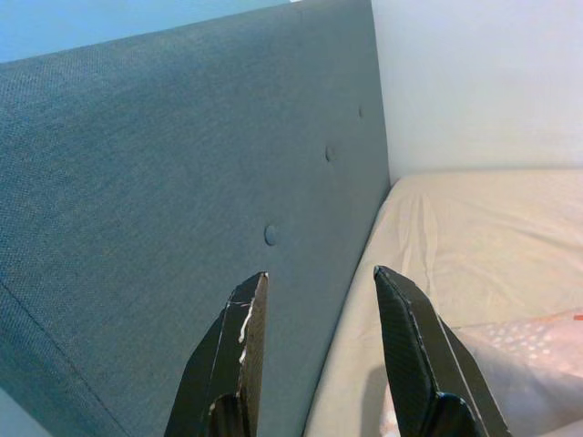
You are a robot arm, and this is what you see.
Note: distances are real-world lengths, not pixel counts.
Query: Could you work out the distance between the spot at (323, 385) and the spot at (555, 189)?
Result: 70.5 cm
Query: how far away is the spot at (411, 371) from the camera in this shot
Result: 7.7 cm
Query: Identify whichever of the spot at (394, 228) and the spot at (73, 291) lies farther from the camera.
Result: the spot at (394, 228)
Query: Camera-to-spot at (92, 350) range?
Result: 20.7 cm
